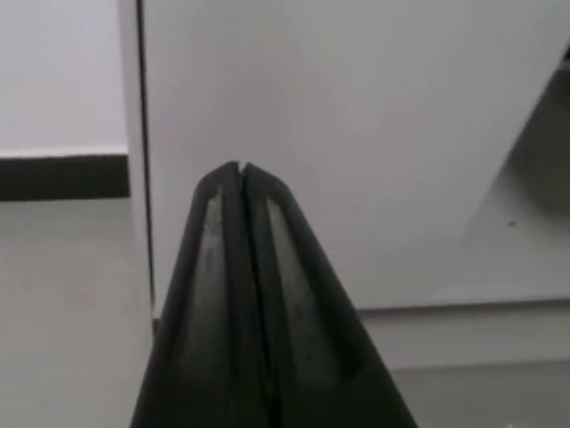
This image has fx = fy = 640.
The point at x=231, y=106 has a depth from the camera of 35.3 cm.
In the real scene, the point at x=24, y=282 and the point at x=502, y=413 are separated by 48.2 cm, point to point.
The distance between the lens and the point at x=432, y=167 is 42.0 cm.
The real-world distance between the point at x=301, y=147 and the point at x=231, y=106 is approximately 5.7 cm.
